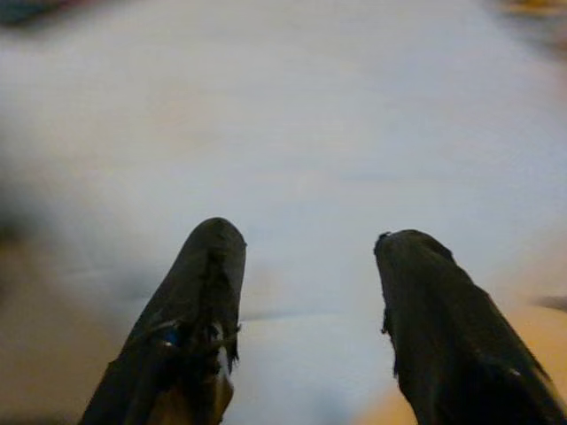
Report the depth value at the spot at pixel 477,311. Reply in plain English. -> The depth of the spot at pixel 477,311 is 6.4 centimetres.
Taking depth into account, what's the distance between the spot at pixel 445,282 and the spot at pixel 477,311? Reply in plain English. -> The distance of the spot at pixel 445,282 from the spot at pixel 477,311 is about 0.8 centimetres.
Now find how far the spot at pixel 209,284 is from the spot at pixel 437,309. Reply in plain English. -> The real-world distance between the spot at pixel 437,309 and the spot at pixel 209,284 is approximately 4.3 centimetres.
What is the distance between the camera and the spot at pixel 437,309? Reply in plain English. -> Looking through the camera, the spot at pixel 437,309 is about 6.7 centimetres away.
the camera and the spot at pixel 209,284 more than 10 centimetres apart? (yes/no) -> No.
